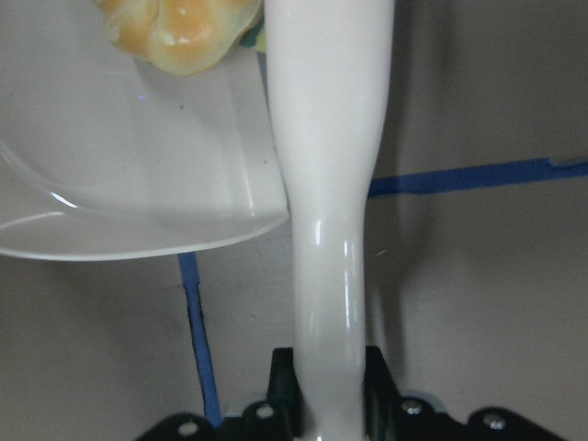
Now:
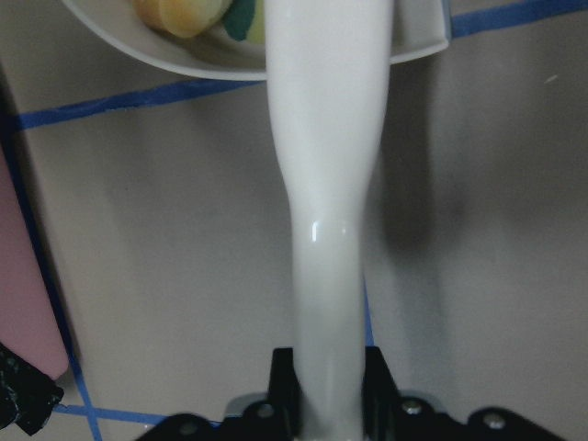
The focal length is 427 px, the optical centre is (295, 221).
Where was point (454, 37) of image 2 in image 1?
hidden
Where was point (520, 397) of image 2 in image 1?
out of view
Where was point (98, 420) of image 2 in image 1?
out of view
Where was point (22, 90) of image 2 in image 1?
out of view
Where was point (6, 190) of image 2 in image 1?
out of view
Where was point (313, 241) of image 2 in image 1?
moved
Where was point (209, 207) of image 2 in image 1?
[65, 350]
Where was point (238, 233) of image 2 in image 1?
[96, 379]
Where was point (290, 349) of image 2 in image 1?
on the gripper
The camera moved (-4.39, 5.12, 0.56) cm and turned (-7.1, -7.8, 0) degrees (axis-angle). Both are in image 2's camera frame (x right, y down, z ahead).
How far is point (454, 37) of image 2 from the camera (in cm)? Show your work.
Match in image 1: hidden, so can't triangulate
Estimated depth ≈ 19.6 cm
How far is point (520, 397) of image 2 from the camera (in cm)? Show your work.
Match in image 1: out of view, so can't triangulate
Estimated depth ≈ 23.4 cm
